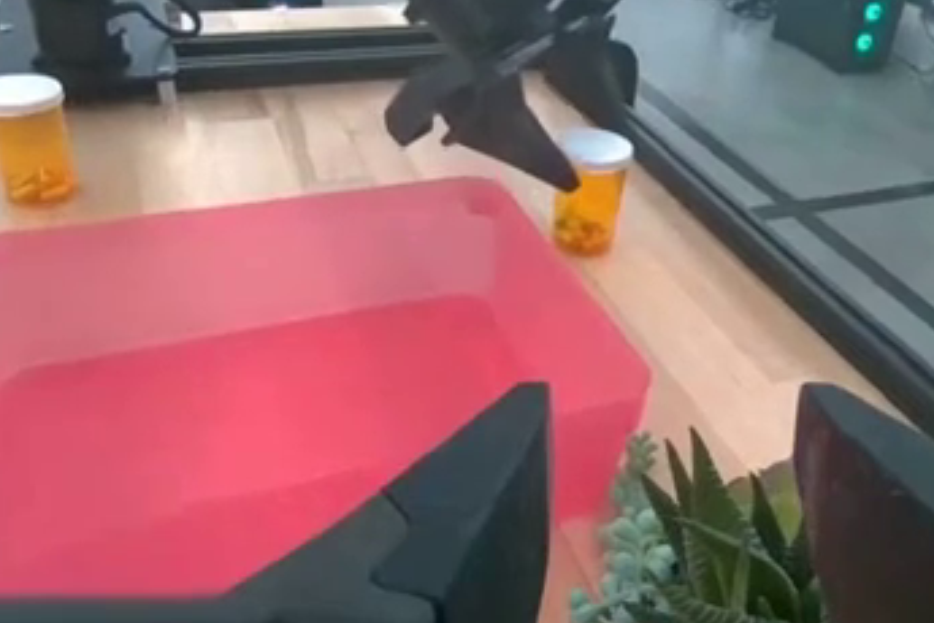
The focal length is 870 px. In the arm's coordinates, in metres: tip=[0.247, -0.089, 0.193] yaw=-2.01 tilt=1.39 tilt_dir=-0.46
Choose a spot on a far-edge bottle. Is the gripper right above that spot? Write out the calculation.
Far-edge bottle: pixel (591, 188)
Spot straight below the gripper: below the image
Gap right in the image ≈ 0.010 m
Gap up in the image ≈ 0.395 m
Image right, in the arm's axes = (cos(yaw), sin(yaw)) = (cos(-2.01), sin(-2.01)) = (-0.425, -0.905)
Image up, in the arm's axes = (-sin(yaw), cos(yaw)) = (0.905, -0.425)
Move = gap right · image right + gap up · image up = 0.010 · (-0.425, -0.905) + 0.395 · (0.905, -0.425) = (0.353, -0.177) m
Target = tip + move = (0.247, -0.089) + (0.353, -0.177) = (0.600, -0.266) m
Distance to move = √(0.353² + (-0.177)²) = 0.395 m
Lined up (within 0.02 m)? 0.395 ≥ 0.02, so no
